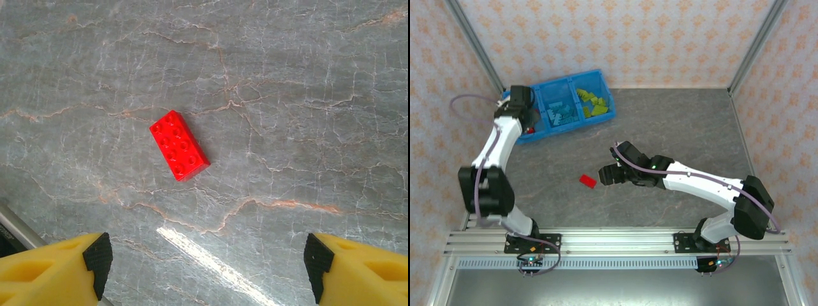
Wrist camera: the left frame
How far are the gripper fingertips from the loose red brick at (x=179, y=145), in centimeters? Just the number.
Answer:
15.0
